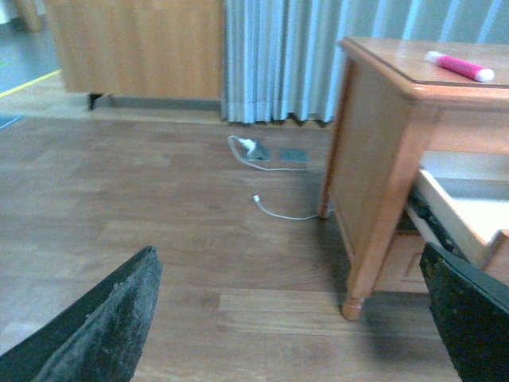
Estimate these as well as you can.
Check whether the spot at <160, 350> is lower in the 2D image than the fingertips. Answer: yes
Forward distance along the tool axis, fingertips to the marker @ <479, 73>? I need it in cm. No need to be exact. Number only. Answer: 34
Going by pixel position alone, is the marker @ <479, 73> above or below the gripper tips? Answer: above
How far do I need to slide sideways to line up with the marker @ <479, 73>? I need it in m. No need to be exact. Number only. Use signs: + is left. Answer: -0.27
